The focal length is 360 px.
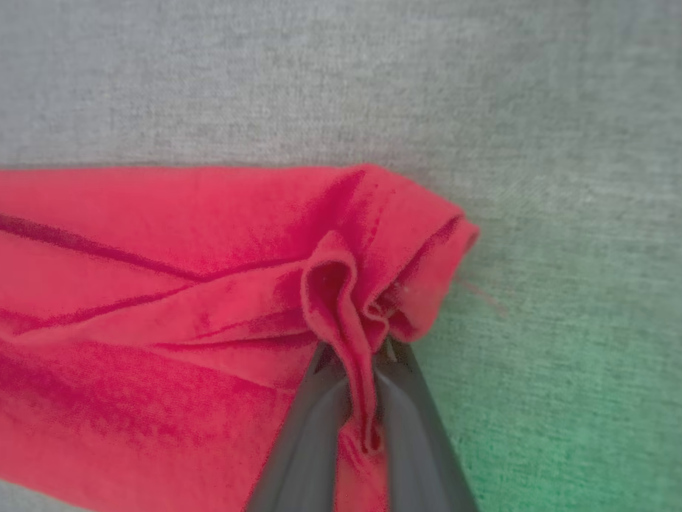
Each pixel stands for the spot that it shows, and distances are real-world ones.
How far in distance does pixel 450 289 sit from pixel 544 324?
22mm

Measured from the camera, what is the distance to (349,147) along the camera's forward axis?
0.300ft

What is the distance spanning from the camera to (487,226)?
83 millimetres

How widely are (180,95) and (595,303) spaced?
0.400ft

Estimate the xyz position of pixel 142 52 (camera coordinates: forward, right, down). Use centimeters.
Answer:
(11.2, -6.1, -6.3)

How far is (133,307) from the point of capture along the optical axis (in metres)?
0.10

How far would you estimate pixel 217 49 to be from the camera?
0.10m

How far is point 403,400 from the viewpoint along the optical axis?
0.07 meters

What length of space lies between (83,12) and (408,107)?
0.387ft

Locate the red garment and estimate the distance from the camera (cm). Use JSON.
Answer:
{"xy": [103, 282], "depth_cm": 10.6}

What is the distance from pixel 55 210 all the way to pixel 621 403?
15.8 cm

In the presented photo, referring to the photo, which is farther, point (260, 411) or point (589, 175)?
point (260, 411)

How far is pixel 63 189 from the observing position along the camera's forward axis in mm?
108

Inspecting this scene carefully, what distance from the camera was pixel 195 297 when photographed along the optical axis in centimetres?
9.6

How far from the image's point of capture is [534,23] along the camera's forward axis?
0.257 feet

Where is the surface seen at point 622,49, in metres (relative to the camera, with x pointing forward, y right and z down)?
(0.073, 0.061, -0.045)
